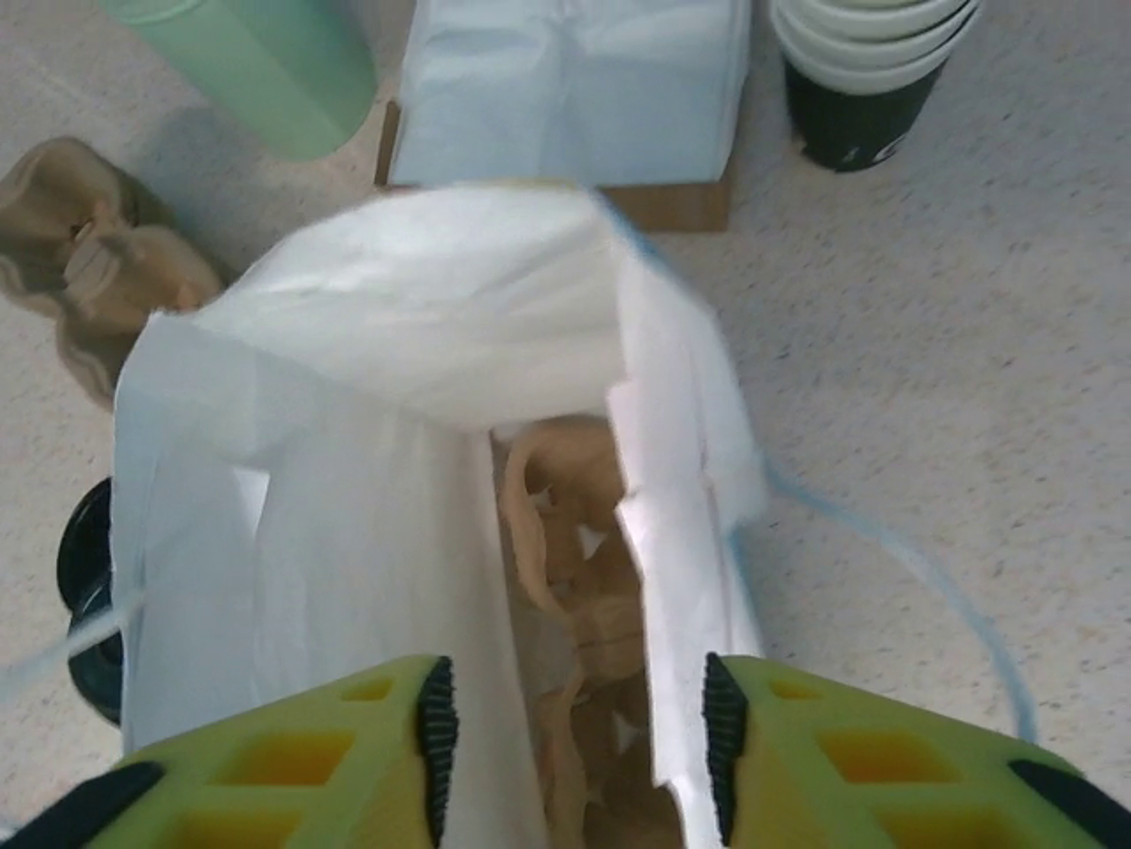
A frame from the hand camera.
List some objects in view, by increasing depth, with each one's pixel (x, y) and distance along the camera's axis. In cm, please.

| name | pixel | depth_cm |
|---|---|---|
| white paper bag | [304, 496] | 21.8 |
| stacked paper cup | [861, 73] | 29.6 |
| brown cardboard cup carrier | [562, 485] | 37.4 |
| brown cardboard box | [697, 207] | 38.5 |
| white paper bag | [591, 92] | 39.8 |
| brown cardboard cup carrier | [85, 246] | 42.8 |
| green cup | [299, 75] | 43.6 |

